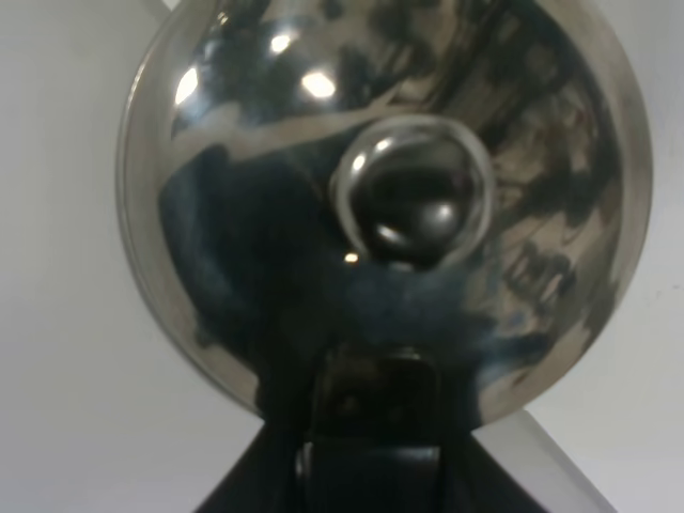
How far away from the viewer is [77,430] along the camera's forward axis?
0.366 metres

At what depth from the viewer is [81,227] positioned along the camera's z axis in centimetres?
33.1

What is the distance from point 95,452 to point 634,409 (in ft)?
0.926

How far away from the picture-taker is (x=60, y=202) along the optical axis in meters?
0.328

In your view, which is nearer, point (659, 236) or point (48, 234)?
point (659, 236)

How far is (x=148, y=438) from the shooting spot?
1.179ft

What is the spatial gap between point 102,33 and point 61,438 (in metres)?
0.221

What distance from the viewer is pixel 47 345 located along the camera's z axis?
350 millimetres

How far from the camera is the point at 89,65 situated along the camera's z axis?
0.313 meters

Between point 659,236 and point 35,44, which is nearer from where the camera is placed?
point 659,236

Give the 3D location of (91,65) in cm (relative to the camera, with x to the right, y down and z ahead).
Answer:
(-11.9, -9.0, 31.3)

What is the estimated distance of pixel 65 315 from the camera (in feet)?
1.128

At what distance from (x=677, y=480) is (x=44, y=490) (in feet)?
1.118

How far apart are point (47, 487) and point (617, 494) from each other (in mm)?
318

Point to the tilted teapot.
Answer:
(267, 213)

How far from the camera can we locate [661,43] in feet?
0.591

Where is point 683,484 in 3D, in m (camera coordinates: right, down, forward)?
(0.163, 0.110, 0.312)
